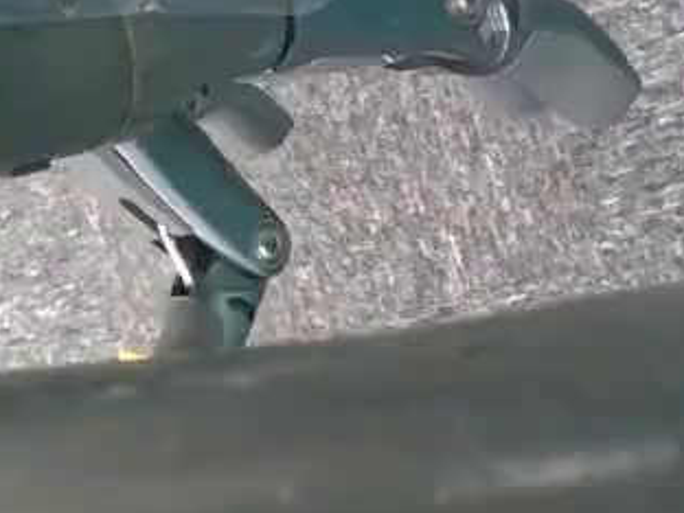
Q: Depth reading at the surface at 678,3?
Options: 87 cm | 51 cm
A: 51 cm
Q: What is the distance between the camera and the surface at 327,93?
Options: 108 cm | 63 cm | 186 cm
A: 63 cm
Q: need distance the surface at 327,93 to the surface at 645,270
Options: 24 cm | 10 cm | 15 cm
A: 24 cm
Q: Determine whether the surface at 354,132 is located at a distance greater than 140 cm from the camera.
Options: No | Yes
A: No
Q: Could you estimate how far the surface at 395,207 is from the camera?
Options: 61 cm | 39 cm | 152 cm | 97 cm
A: 61 cm
